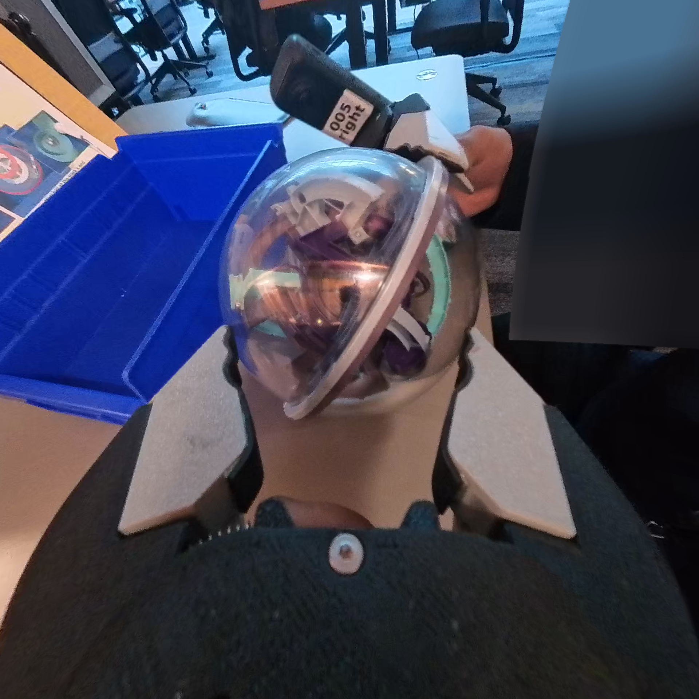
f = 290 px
The depth offset of the spot at (39, 431) relative to the spot at (530, 464) is 0.210 meters.
Depth comparison of the spot at (439, 24) and the spot at (315, 99): the farther is the spot at (439, 24).
Comparing the spot at (423, 360) with the spot at (324, 613), the nearer to the camera is the spot at (324, 613).
The spot at (451, 502) sits 0.071 meters from the camera.
